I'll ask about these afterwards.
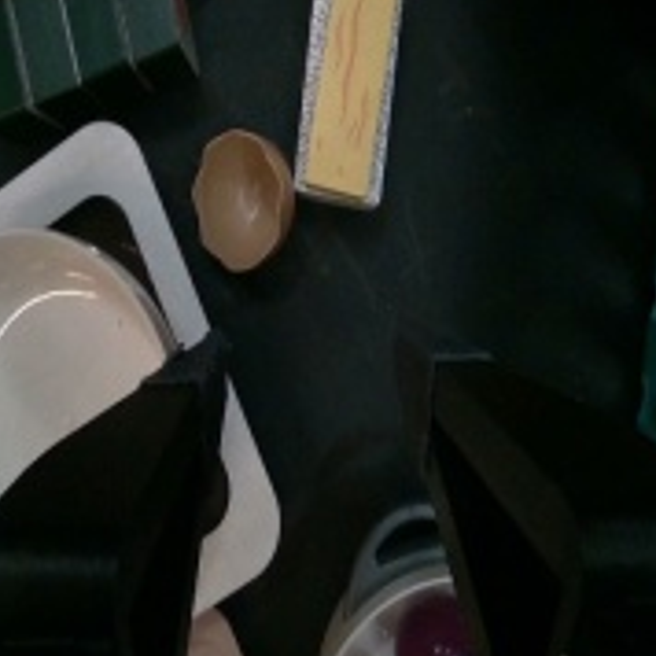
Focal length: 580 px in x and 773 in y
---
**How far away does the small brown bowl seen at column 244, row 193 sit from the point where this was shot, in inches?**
9.5 inches

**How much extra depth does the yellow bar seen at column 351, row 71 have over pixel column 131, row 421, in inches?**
5.1 inches

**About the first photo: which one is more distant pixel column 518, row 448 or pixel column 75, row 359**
Pixel column 75, row 359

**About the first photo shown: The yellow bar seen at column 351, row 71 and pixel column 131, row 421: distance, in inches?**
6.4 inches

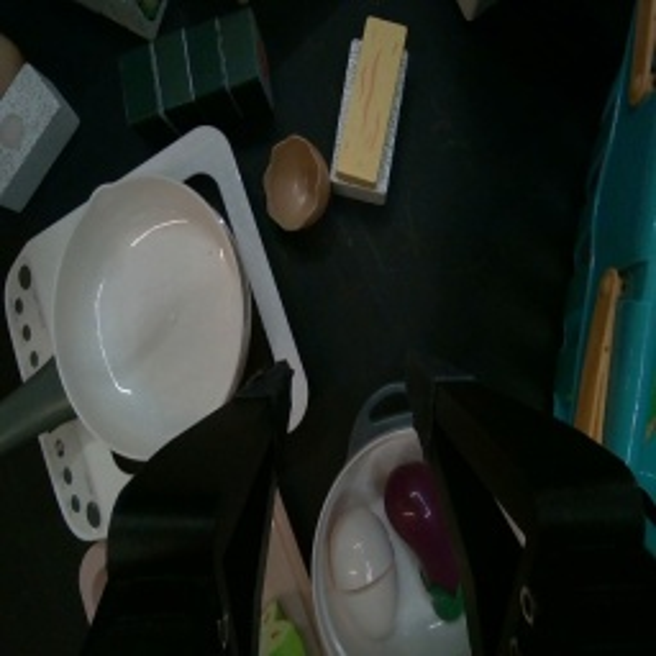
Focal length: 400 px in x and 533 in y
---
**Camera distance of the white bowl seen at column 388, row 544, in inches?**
9.6 inches

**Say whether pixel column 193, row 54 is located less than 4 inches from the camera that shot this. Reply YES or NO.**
NO

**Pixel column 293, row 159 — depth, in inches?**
10.1 inches

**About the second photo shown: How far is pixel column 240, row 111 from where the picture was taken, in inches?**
10.6 inches

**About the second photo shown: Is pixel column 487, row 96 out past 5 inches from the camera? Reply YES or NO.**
YES

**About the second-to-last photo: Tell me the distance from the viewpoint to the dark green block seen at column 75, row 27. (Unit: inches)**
8.7 inches

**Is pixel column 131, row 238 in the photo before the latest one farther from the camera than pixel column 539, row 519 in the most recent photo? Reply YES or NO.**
YES

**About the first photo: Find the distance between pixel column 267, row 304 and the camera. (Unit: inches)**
10.4 inches

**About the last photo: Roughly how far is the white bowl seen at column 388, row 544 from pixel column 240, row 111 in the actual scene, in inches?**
9.1 inches

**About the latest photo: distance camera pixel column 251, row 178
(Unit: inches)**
11.1 inches

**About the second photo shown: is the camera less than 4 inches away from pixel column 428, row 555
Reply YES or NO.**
NO

